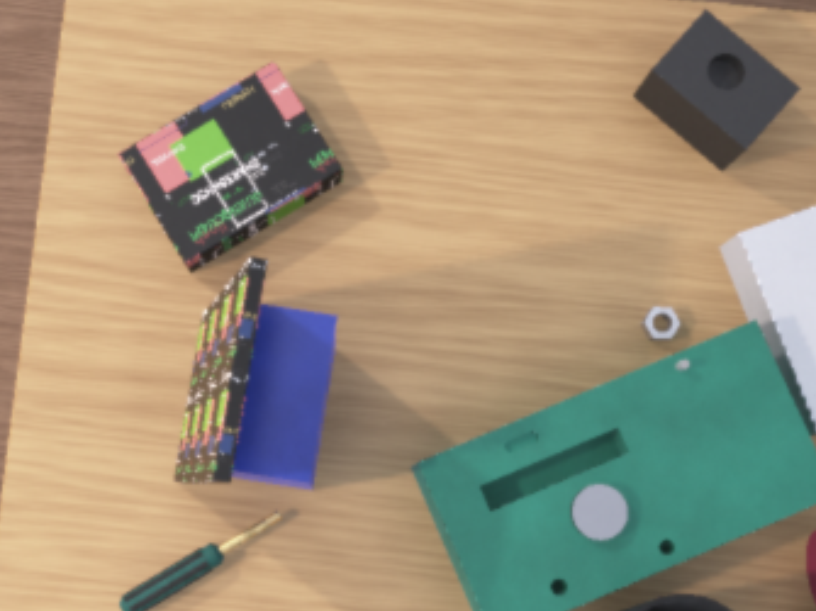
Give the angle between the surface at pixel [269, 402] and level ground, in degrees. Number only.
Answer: 0
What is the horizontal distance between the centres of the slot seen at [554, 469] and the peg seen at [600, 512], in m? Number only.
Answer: 0.034
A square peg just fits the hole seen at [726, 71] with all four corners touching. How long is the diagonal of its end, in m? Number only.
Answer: 0.023
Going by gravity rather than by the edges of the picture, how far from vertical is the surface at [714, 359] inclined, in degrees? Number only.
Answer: 90
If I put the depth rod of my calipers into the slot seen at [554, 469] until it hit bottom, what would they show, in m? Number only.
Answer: 0.019
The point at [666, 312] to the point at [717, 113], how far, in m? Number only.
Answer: 0.122
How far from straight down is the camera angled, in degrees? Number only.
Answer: 12
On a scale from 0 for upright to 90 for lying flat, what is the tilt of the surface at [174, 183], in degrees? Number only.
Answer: 90
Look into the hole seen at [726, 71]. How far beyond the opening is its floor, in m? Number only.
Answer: 0.011
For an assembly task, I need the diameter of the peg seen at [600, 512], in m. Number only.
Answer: 0.031
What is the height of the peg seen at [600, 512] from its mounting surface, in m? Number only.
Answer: 0.007
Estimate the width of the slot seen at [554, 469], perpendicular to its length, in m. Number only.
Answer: 0.016
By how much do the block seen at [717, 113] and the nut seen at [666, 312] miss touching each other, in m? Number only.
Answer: 0.097
